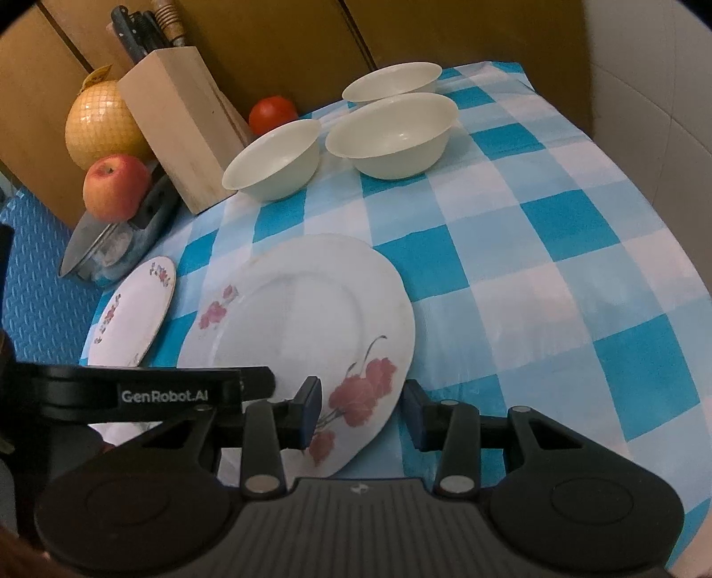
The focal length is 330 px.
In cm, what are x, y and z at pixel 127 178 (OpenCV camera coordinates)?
(-24.1, -14.0, 26.7)

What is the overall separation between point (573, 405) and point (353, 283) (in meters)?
0.144

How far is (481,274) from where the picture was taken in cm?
18.6

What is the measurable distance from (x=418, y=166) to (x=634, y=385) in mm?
211

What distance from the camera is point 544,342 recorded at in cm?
15.1

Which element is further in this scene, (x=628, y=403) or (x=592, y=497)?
(x=628, y=403)

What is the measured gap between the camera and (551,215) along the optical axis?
0.187 metres

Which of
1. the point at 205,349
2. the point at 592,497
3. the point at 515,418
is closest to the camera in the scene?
the point at 592,497

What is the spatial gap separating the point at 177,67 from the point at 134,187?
154 mm

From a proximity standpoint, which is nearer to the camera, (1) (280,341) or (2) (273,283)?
(1) (280,341)

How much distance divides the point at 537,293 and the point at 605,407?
0.244 feet

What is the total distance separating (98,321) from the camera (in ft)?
1.200

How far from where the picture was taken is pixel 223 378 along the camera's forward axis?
13.2 centimetres

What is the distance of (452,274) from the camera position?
194mm

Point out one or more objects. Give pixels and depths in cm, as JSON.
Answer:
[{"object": "netted yellow fruit", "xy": [100, 126], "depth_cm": 26.8}, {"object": "knife block", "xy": [177, 129], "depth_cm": 29.7}, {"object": "bench", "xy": [556, 248], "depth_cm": 17.5}]

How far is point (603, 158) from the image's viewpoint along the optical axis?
19.3 cm

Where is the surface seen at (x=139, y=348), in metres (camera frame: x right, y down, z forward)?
(-0.209, 0.036, 0.267)

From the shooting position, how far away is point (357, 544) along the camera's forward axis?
4.2 centimetres
